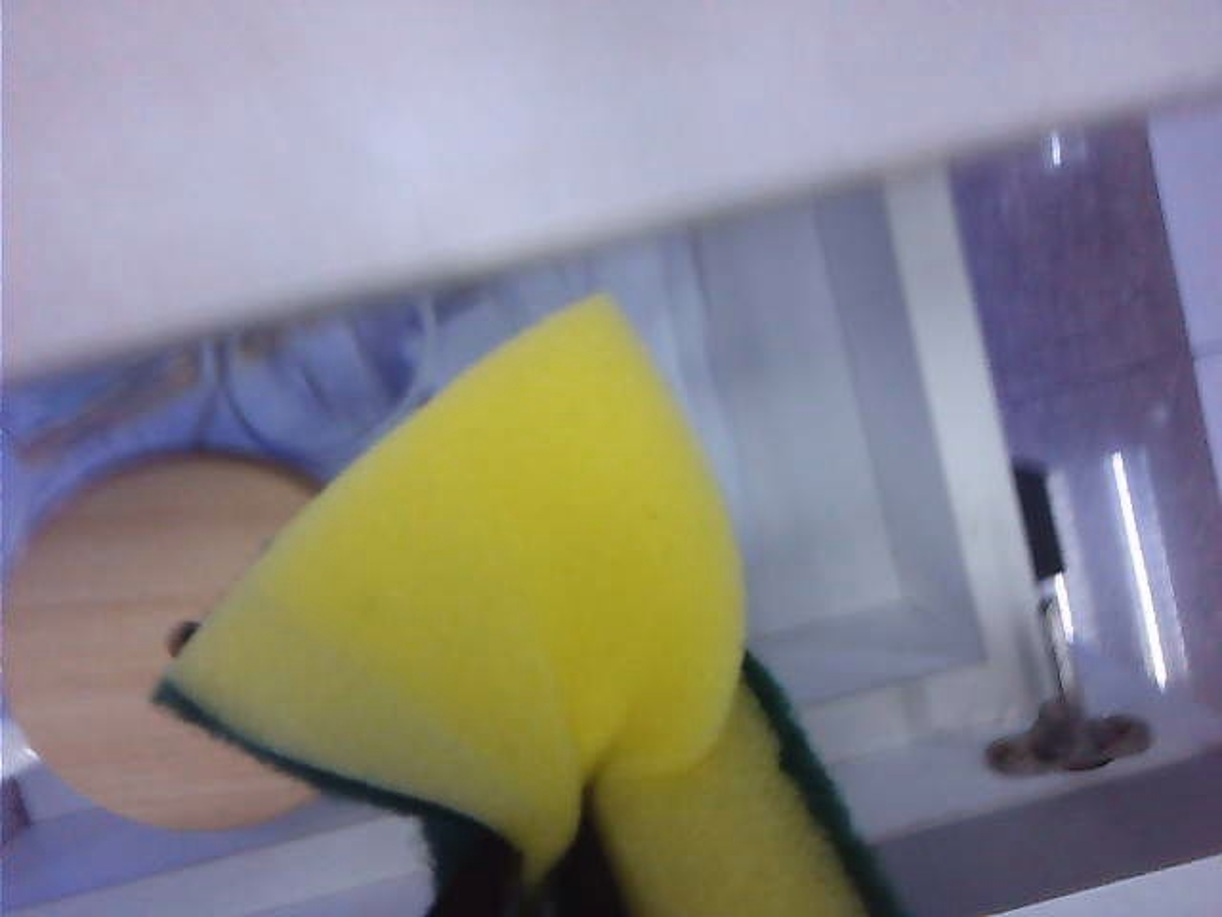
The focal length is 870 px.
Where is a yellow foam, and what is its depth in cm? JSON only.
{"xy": [493, 621], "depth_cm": 9.8}
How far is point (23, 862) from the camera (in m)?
0.29
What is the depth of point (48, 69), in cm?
13.9
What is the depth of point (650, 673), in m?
0.10
